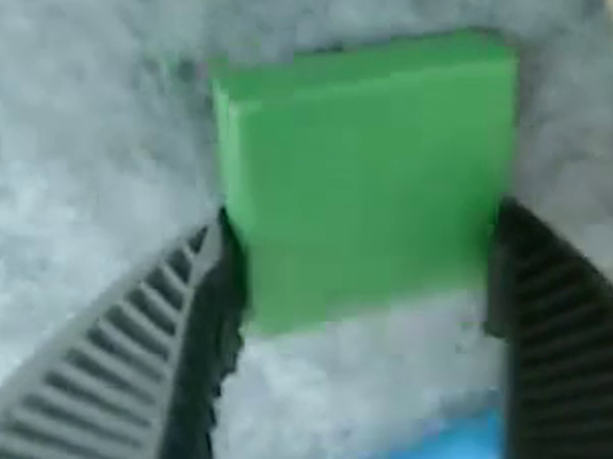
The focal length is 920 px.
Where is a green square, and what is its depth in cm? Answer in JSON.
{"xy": [365, 158], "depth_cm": 10.2}
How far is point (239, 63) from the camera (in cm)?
10.5
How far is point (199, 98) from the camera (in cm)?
10.7
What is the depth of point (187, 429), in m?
0.09
